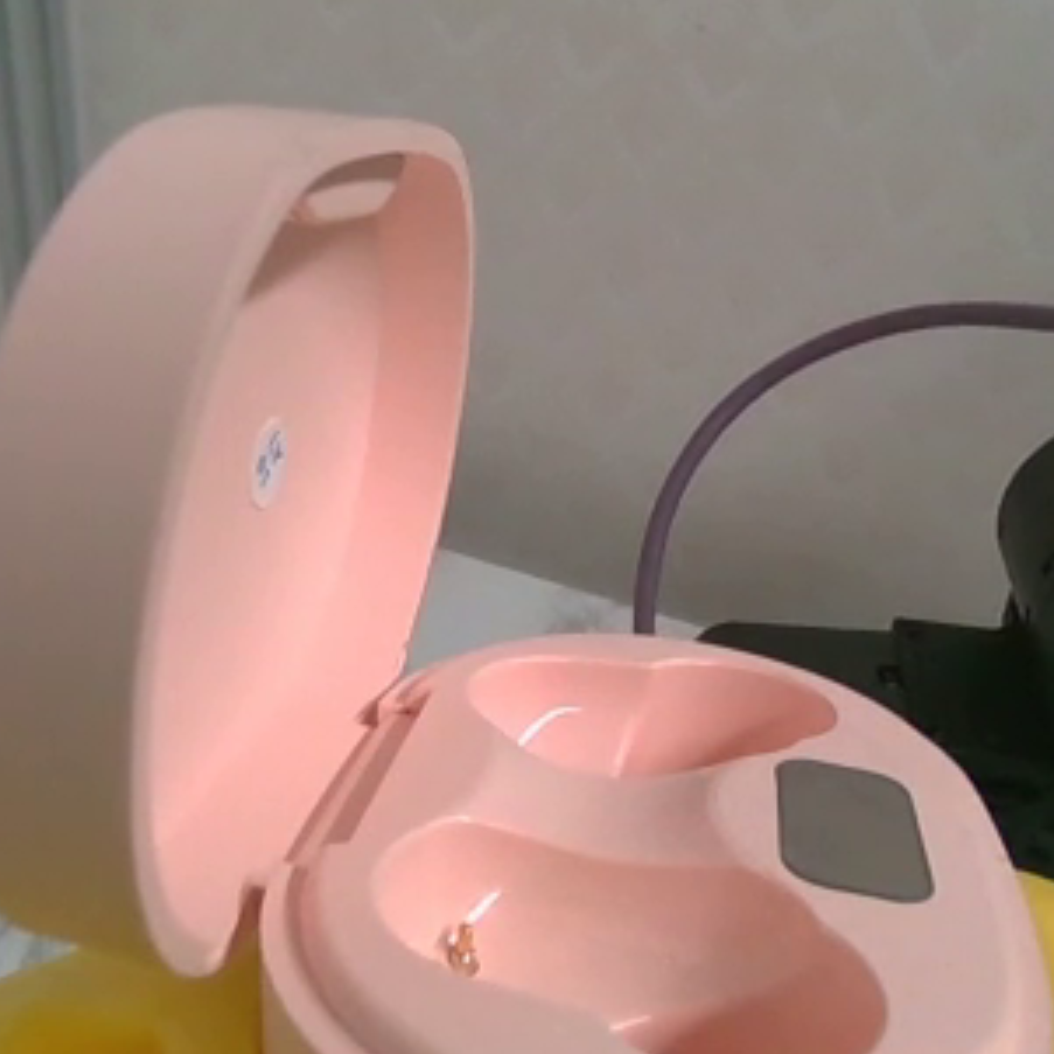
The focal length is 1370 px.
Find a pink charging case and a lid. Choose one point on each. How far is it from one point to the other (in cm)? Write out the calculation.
Pink charging case: pixel (663, 1024), depth ≈ 6.9 cm
Lid: pixel (281, 411), depth ≈ 8.4 cm
Offset across the image ≈ 4.0 cm
Depth offset = 8.4 − 6.9 = 1.5 cm
Distance = √(offset across the image² + depth offset²) = √(4.0² + 1.5²) = 4.3 cm
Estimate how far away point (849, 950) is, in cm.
6.6
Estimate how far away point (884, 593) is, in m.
0.751
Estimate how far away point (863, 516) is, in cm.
73.3
